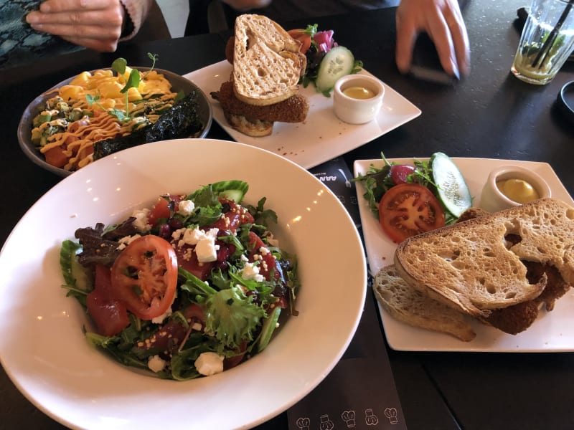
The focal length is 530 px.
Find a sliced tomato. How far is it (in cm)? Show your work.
Position in the image: (146, 276)
Opposite edges: (143, 319), (149, 234)
Span in the image = √((149 - 143)² + (319 - 234)²) = 85 px
True span ≈ 6.3 cm
Distance from the camera = focal length × true span / span in the image = 530 × 6.3 / 85 = 39.3 cm
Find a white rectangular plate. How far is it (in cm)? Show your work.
Position in the image: (315, 127)
Opposite edges: (184, 75), (416, 116)
Span in the image = √((416 - 184)² + (116 - 75)²) = 236 px
True span ≈ 27.7 cm
Distance from the camera = focal length × true span / span in the image = 530 × 27.7 / 236 = 62.2 cm
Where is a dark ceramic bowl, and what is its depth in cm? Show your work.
Position in the image: (49, 93)
Opposite edges: (18, 136), (204, 94)
Span in the image = √((204 - 18)² + (136 - 94)²) = 191 px
True span ≈ 19.9 cm
Distance from the camera = focal length × true span / span in the image = 530 × 19.9 / 191 = 55.2 cm
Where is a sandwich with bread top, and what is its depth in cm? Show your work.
Position in the image: (262, 77)
Opposite edges: (261, 135), (262, 16)
Span in the image = √((262 - 261)² + (135 - 16)²) = 119 px
True span ≈ 14.1 cm
Distance from the camera = focal length × true span / span in the image = 530 × 14.1 / 119 = 62.8 cm
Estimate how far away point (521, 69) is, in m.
0.721
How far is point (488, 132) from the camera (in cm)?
64.3
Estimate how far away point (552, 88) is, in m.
0.710
